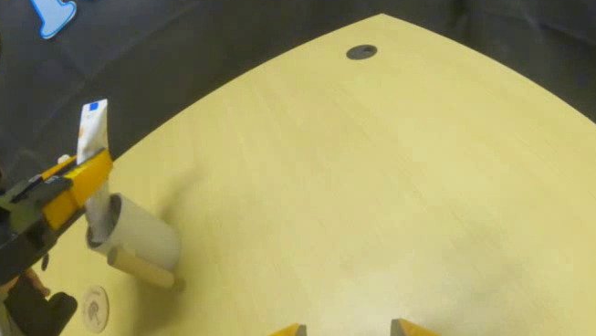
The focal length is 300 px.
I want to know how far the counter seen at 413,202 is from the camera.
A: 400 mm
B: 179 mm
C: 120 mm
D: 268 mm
D

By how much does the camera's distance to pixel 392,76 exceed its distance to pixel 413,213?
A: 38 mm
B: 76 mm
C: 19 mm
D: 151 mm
D

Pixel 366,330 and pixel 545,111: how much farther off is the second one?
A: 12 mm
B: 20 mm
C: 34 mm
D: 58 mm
D

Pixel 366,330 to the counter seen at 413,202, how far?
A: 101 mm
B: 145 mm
B

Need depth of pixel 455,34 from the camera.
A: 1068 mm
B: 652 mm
B

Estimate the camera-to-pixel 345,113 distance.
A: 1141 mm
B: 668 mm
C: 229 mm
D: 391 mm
D

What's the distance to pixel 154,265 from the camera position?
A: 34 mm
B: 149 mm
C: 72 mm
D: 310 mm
D

